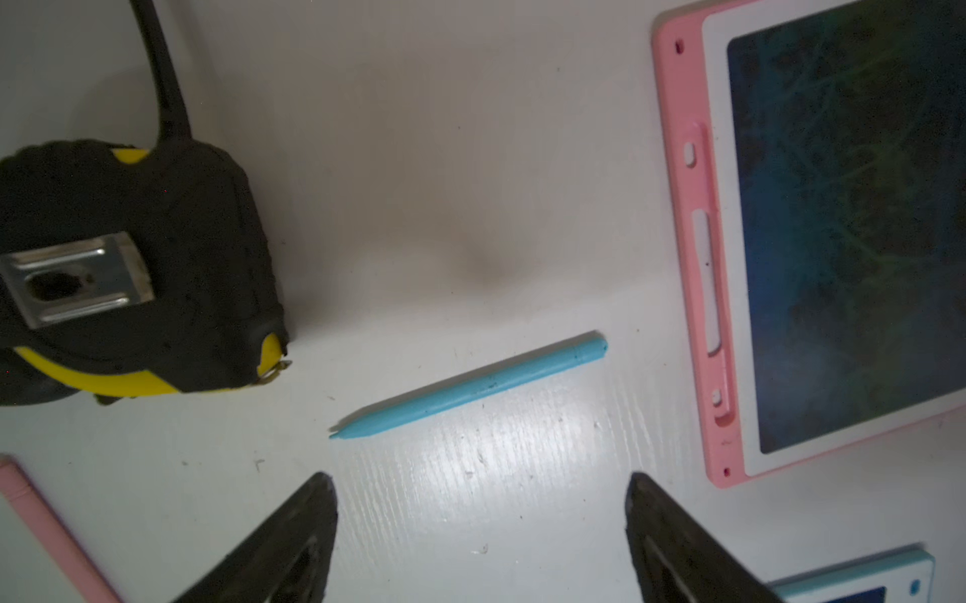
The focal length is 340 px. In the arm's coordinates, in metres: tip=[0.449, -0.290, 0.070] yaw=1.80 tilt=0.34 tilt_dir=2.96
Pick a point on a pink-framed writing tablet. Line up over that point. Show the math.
Pink-framed writing tablet: pixel (685, 260)
Where the gripper would land: (466, 408)
Gap right in the picture ≈ 0.092 m
Gap up in the picture ≈ 0.058 m
Picture right, in the arm's axes = (cos(yaw), sin(yaw)) = (cos(1.80), sin(1.80)) = (-0.227, 0.974)
Picture up, in the arm's axes = (-sin(yaw), cos(yaw)) = (-0.974, -0.227)
Move = gap right × picture right + gap up × picture up = 0.092 × (-0.227, 0.974) + 0.058 × (-0.974, -0.227) = (-0.077, 0.076) m
New position = tip + move = (0.449, -0.290) + (-0.077, 0.076) = (0.372, -0.214) m
Distance to move = √((-0.077)² + 0.076²) = 0.108 m
Lined up already (within 0.02 m)? 0.108 ≥ 0.02, so no
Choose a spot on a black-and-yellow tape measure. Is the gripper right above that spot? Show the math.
Black-and-yellow tape measure: pixel (130, 272)
Where the gripper would land: (466, 408)
Gap right in the picture ≈ -0.095 m
Gap up in the picture ≈ 0.058 m
Picture right, in the arm's axes = (cos(yaw), sin(yaw)) = (cos(1.80), sin(1.80)) = (-0.227, 0.974)
Picture up, in the arm's axes = (-sin(yaw), cos(yaw)) = (-0.974, -0.227)
Move = gap right × picture right + gap up × picture up = -0.095 × (-0.227, 0.974) + 0.058 × (-0.974, -0.227) = (-0.035, -0.106) m
New position = tip + move = (0.449, -0.290) + (-0.035, -0.106) = (0.414, -0.396) m
Distance to move = √((-0.035)² + (-0.106)²) = 0.112 m
Lined up (within 0.02 m)? 0.112 ≥ 0.02, so no
